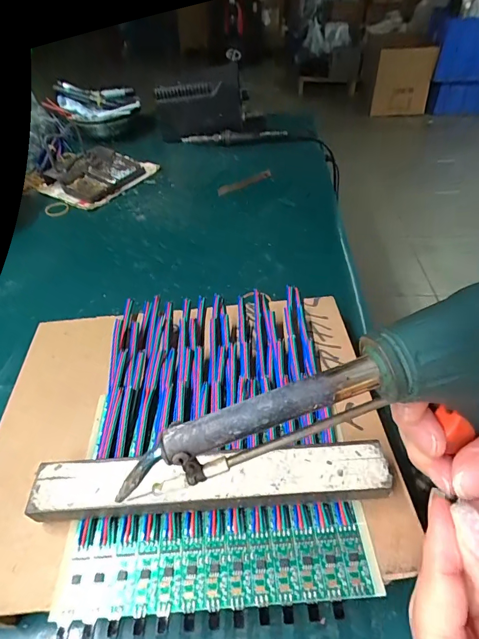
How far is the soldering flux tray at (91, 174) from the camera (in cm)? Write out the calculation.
Endpoints: (37, 190), (160, 167)
Physical span ≈ 18.9 cm
Span in the image = √((160 - 37)² + (190 - 167)²) = 125 px
Focal length ≈ 380 px
Distance from the camera = focal length · physical span / span in the image = 380 · 18.9 / 125 = 57.5 cm
